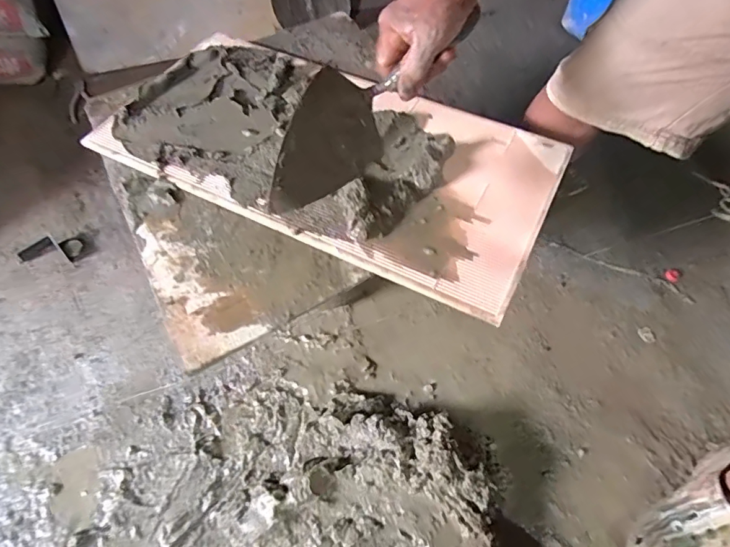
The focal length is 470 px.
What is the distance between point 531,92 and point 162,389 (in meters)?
1.237

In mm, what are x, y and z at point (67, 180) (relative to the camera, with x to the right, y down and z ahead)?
(-694, -216, 1102)

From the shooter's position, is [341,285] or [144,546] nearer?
[341,285]

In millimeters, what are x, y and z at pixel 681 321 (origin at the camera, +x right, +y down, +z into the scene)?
(599, 91, 895)

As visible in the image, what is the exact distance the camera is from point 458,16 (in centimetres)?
44.4

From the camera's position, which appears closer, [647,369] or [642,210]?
[647,369]

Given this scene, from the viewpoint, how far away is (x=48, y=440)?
78.0 centimetres

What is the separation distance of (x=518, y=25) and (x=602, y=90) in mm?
1303

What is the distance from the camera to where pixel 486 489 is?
65.8 cm

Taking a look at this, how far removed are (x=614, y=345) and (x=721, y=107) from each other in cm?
45.2

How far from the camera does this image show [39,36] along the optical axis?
48.74 inches

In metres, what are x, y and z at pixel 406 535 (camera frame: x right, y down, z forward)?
(0.057, 0.361, 0.650)

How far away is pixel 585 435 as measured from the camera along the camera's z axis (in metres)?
0.771

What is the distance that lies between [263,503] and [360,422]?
180 millimetres

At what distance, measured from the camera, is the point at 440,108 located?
0.684 meters

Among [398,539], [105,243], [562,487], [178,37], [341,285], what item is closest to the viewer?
[341,285]

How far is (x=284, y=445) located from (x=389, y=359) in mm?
231

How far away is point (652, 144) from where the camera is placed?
0.624 m

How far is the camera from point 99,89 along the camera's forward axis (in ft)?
4.658

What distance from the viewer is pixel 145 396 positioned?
81.0 cm

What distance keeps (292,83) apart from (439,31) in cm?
34.2

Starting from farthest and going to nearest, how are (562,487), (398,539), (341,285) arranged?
(562,487)
(398,539)
(341,285)
